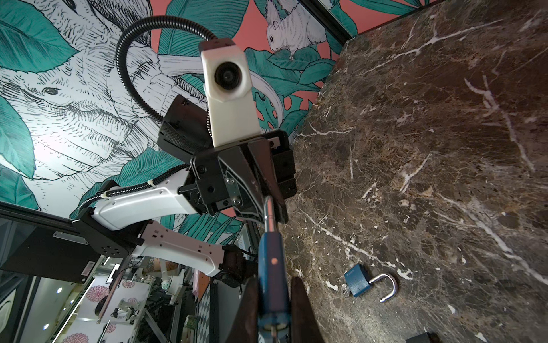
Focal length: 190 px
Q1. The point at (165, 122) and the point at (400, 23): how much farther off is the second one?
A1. 25.3 cm

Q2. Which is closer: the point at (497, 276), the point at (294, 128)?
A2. the point at (497, 276)

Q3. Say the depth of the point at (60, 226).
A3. 65.7 cm

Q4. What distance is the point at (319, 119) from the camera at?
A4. 63.9 cm

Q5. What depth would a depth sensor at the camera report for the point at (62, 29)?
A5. 51.2 cm

